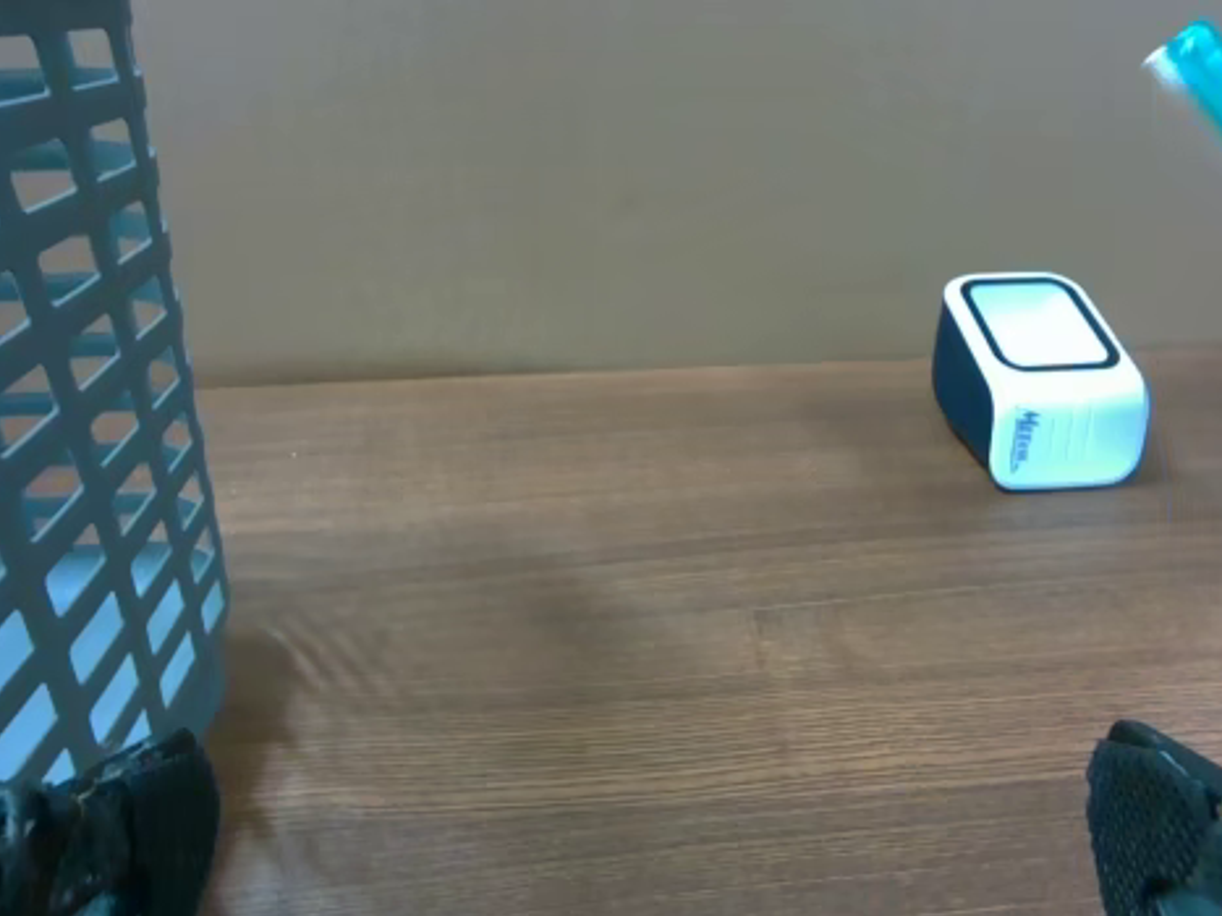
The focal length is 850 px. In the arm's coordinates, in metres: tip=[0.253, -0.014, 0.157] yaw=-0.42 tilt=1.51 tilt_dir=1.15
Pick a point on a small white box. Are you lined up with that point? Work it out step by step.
Small white box: pixel (1040, 391)
Where the gripper would land if lowered vertically: below the image
Error right in the image ≈ 0.201 m
Error up in the image ≈ 0.346 m
Image right, in the arm's axes = (cos(yaw), sin(yaw)) = (cos(-0.42), sin(-0.42)) = (0.913, -0.408)
Image up, in the arm's axes = (-sin(yaw), cos(yaw)) = (0.408, 0.913)
Move = error right * image right + error up * image up = 0.201 * (0.913, -0.408) + 0.346 * (0.408, 0.913) = (0.325, 0.234) m
Target = tip + move = (0.253, -0.014) + (0.325, 0.234) = (0.578, 0.220) m
Distance to move = sqrt(0.325^2 + 0.234^2) = 0.400 m
Lined up (within 0.02 m)? 0.400 >= 0.02, so no
